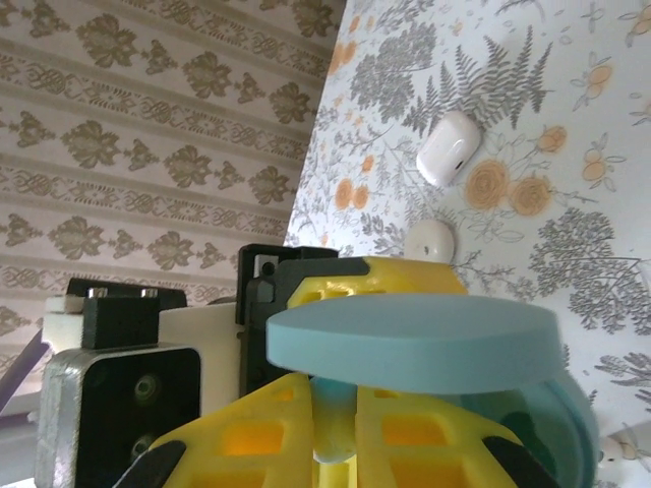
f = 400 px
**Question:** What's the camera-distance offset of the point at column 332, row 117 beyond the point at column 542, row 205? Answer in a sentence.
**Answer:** The point at column 332, row 117 sits 0.291 metres further back.

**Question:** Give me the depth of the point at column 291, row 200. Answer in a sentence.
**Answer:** It's 0.715 metres away.

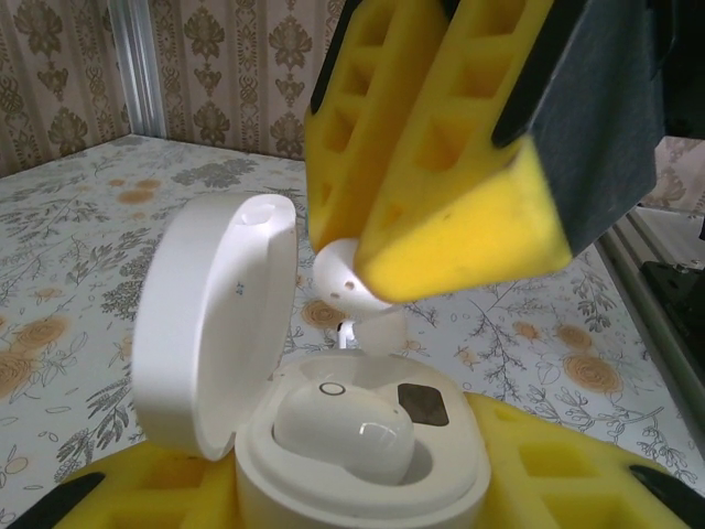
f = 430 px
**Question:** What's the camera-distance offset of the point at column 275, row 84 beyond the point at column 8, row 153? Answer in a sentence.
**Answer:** The point at column 275, row 84 sits 0.134 metres further back.

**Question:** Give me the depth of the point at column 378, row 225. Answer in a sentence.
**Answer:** It's 0.079 metres away.

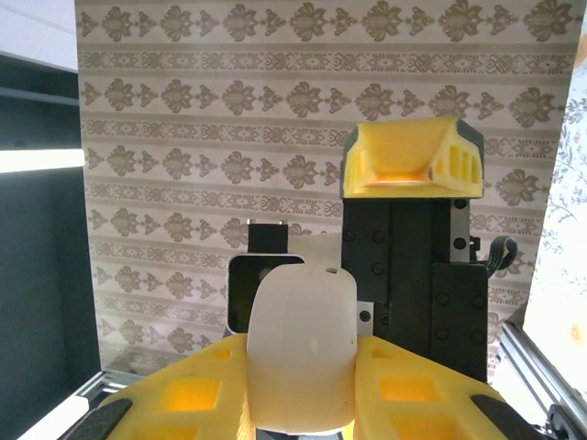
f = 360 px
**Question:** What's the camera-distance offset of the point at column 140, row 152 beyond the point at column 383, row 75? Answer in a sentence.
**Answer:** The point at column 140, row 152 sits 0.129 metres further back.

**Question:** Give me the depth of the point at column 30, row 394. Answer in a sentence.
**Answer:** It's 2.186 metres away.

